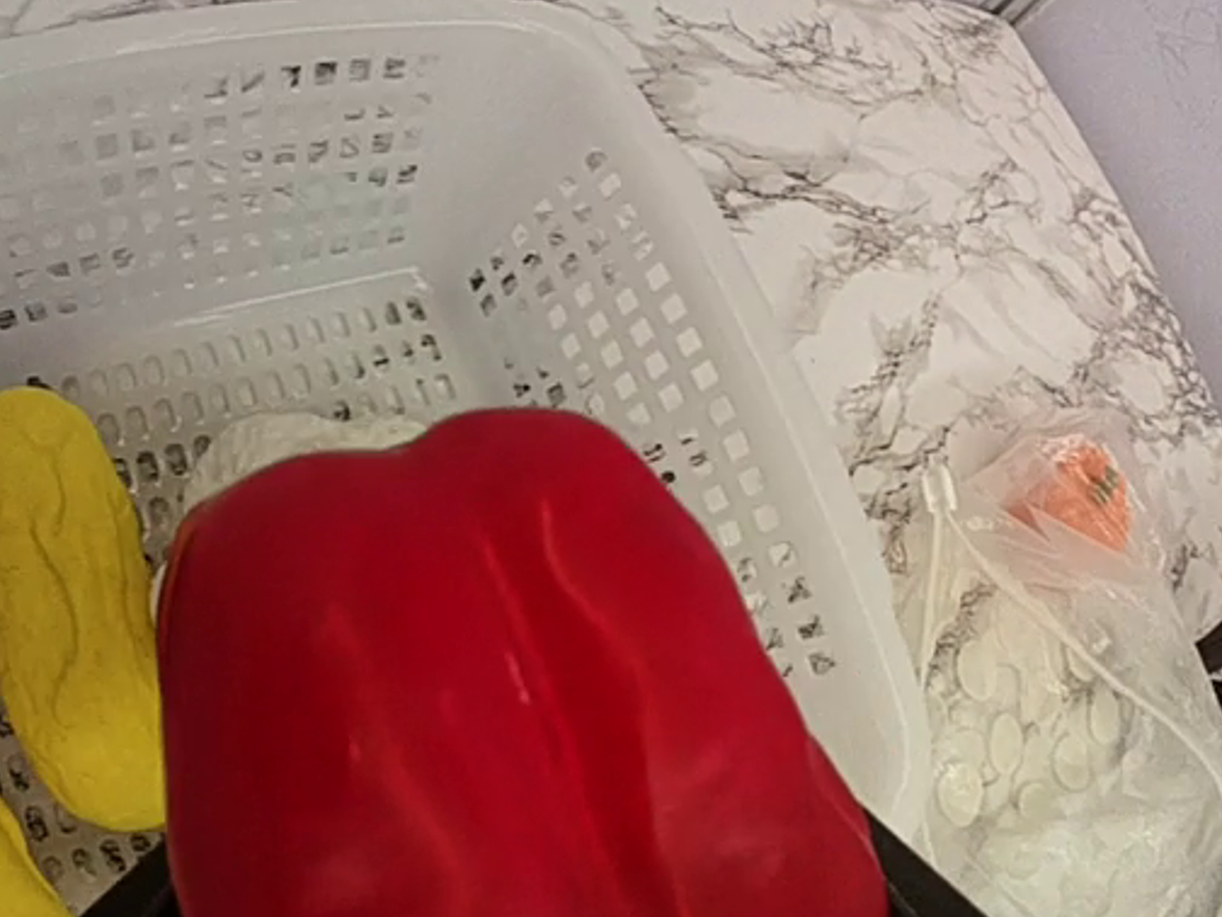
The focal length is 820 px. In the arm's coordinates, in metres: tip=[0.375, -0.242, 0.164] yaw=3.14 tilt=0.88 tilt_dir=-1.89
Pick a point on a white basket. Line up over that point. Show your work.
White basket: at (420, 209)
Where the gripper would land: (527, 847)
Gap right in the picture ≈ 0.010 m, ignoring height (the point only appears left of the landing spot because of the viewpoint)
Gap up in the picture ≈ 0.186 m
Picture right, in the arm's axes = (cos(yaw), sin(yaw)) = (cos(3.14), sin(3.14)) = (-1.000, 0.002)
Picture up, in the arm's axes = (-sin(yaw), cos(yaw)) = (-0.002, -1.000)
Move = gap right × picture right + gap up × picture up = 0.010 × (-1.000, 0.002) + 0.186 × (-0.002, -1.000) = (-0.010, -0.186) m
Target = tip + move = (0.375, -0.242) + (-0.010, -0.186) = (0.365, -0.428) m
Distance to move = √((-0.010)² + (-0.186)²) = 0.186 m
Lined up before the move (within 0.02 m)? 0.186 ≥ 0.02, so no
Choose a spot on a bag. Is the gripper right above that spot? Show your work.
Bag: at (1082, 818)
Where the gripper would land: (527, 847)
Gap right in the picture ≈ 0.364 m
Gap up in the picture ≈ -0.060 m, ignoring height (the point only appears above the landing spot because of the viewpoint)
Picture right, in the arm's axes = (cos(yaw), sin(yaw)) = (cos(3.14), sin(3.14)) = (-1.000, 0.002)
Picture up, in the arm's axes = (-sin(yaw), cos(yaw)) = (-0.002, -1.000)
Move = gap right × picture right + gap up × picture up = 0.364 × (-1.000, 0.002) + (-0.060) × (-0.002, -1.000) = (-0.364, 0.061) m
Target = tip + move = (0.375, -0.242) + (-0.364, 0.061) = (0.011, -0.181) m
Distance to move = √((-0.364)² + 0.061²) = 0.369 m
Lined up (within 0.02 m)? 0.369 ≥ 0.02, so no
